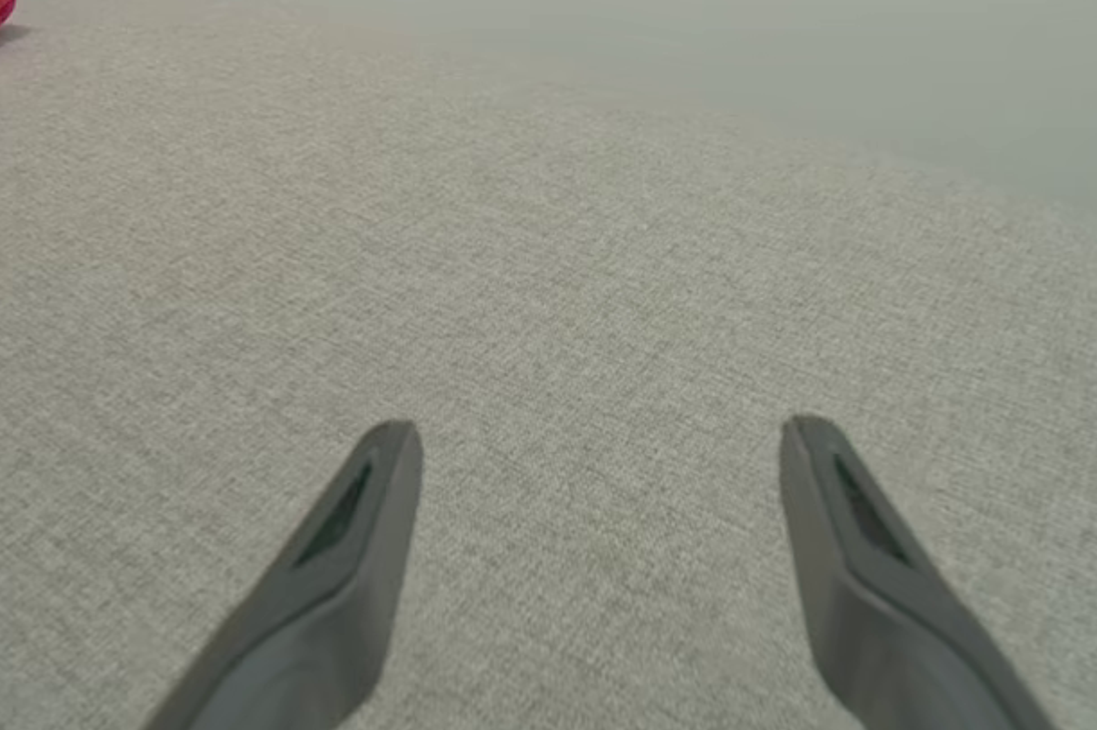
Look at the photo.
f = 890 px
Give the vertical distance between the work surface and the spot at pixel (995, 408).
0 mm
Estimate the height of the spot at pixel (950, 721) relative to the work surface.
63 mm
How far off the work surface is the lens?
126 mm
